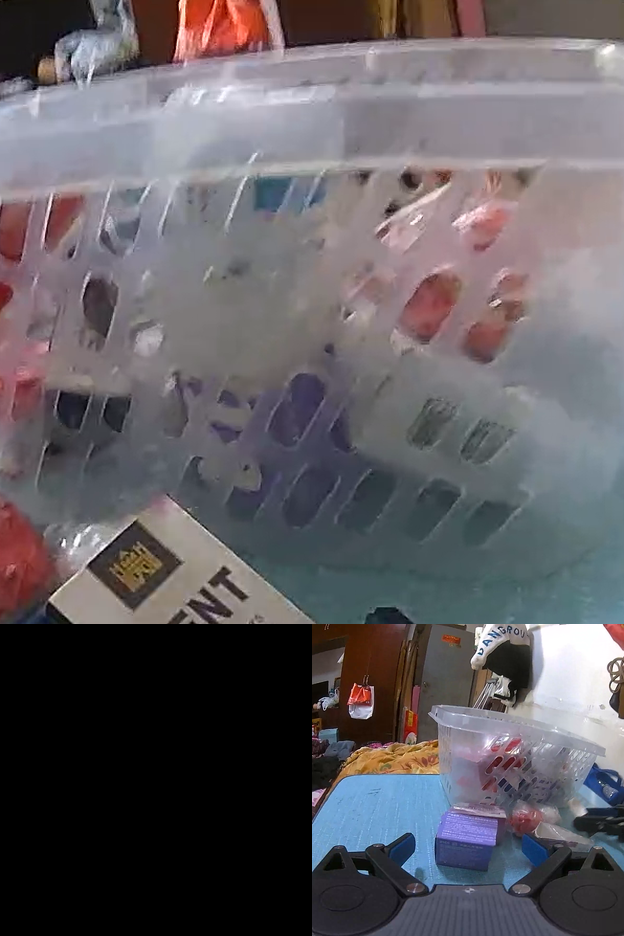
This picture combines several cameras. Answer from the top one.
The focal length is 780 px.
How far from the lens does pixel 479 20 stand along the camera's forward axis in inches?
97.26

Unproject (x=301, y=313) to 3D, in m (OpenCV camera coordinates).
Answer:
(-0.002, 0.000, 0.181)

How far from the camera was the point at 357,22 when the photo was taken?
2.289 metres

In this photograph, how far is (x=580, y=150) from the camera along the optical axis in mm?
137

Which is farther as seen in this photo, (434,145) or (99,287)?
(99,287)

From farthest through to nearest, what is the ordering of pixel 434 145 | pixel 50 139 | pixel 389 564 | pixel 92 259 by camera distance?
pixel 389 564 → pixel 92 259 → pixel 50 139 → pixel 434 145

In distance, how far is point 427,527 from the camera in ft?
0.659

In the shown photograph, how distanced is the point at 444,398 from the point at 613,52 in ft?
0.545

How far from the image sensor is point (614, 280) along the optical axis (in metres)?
0.163

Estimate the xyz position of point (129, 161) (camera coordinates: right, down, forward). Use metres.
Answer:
(-0.038, -0.032, 0.160)

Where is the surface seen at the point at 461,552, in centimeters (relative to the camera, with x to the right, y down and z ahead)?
(4.1, 6.3, 20.2)

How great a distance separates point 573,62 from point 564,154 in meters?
0.170

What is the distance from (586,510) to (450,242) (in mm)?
87

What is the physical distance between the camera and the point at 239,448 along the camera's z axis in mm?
206

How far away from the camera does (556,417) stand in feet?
0.594

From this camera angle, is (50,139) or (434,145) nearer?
(434,145)

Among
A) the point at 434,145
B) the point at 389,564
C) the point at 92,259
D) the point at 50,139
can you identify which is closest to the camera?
the point at 434,145

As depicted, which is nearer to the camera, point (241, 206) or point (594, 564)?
point (241, 206)

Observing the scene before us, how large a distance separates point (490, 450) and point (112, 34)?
2733 mm

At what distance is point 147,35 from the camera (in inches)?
97.17

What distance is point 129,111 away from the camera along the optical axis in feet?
0.520

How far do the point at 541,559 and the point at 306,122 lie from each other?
131 mm
